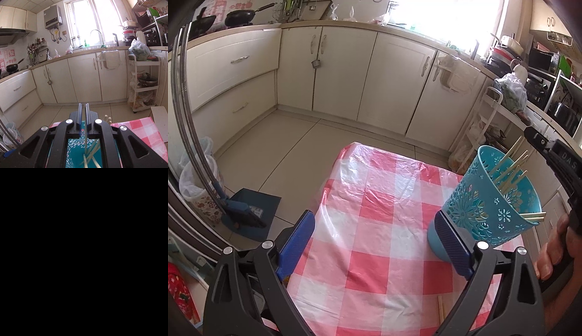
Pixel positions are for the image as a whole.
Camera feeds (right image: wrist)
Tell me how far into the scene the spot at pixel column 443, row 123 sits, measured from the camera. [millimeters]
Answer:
roughly 1007 millimeters
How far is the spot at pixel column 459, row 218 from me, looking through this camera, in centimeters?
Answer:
roughly 16.5 centimeters
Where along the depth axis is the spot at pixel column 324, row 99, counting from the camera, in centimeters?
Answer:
roughly 105.7 centimeters
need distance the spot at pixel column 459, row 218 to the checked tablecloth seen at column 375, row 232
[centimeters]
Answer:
roughly 12.3 centimeters
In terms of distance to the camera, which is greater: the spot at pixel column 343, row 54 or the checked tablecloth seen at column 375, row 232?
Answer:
the spot at pixel column 343, row 54
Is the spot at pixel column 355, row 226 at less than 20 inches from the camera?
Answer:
yes
